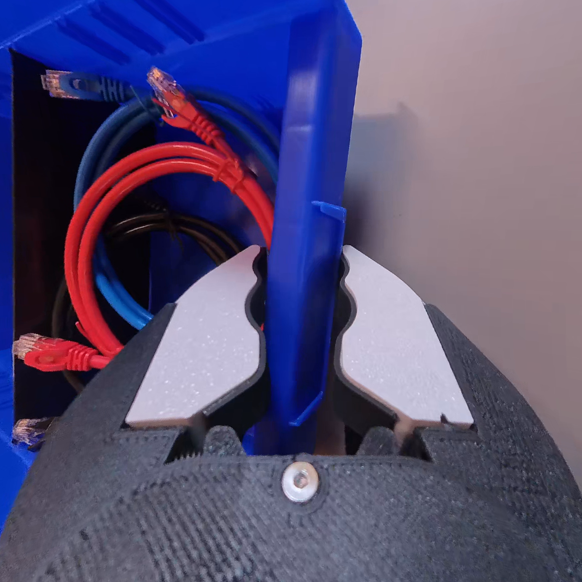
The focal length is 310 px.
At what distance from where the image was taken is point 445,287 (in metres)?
0.124

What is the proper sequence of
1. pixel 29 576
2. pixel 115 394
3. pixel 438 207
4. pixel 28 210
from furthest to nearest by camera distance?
pixel 28 210 → pixel 438 207 → pixel 115 394 → pixel 29 576

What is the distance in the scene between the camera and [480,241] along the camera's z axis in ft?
0.379

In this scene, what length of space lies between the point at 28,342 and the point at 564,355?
240 mm

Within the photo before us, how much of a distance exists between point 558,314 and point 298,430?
0.103 meters

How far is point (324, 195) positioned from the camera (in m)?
0.099

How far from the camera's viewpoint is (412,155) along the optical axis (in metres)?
0.124

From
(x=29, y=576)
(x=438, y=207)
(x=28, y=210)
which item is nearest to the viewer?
(x=29, y=576)

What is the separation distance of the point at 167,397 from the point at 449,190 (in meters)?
0.122

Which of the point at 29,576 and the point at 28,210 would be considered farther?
the point at 28,210

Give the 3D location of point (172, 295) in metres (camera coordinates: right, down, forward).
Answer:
(-0.075, 0.002, 0.201)

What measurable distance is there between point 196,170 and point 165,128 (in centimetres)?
7.5

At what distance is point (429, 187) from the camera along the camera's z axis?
0.123m

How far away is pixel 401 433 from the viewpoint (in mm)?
64

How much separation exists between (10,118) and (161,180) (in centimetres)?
16.2

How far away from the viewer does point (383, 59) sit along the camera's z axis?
12.5 centimetres

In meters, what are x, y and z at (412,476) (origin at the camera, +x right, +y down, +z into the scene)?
(0.020, 0.030, 0.052)

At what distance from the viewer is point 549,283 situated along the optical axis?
10.6 centimetres

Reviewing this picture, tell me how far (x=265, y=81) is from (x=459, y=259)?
4.42 inches

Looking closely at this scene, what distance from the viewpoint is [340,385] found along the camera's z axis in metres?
0.074

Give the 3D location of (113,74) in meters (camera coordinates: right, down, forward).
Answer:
(-0.088, -0.109, 0.150)

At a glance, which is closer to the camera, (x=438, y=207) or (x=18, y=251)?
(x=438, y=207)
